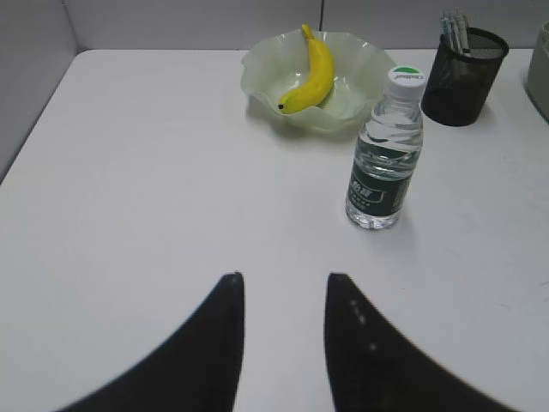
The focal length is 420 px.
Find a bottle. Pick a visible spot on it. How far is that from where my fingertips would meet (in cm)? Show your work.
Where the fingertips would meet: pixel (282, 300), depth ≈ 12.0 cm
Bottle: pixel (385, 164), depth ≈ 38.4 cm
Ahead = object depth - fingertip depth = 38.4 - 12.0 = 26.4 cm
Right of the fingertips ≈ 9.8 cm
Down from the fingertips ≈ -5.5 cm
Total distance = √(ahead² + right² + down²) = √(26.4² + 9.8² + (-5.5)²) = 28.7 cm
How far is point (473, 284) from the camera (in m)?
0.408
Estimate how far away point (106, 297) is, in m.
0.394
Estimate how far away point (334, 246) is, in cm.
43.6
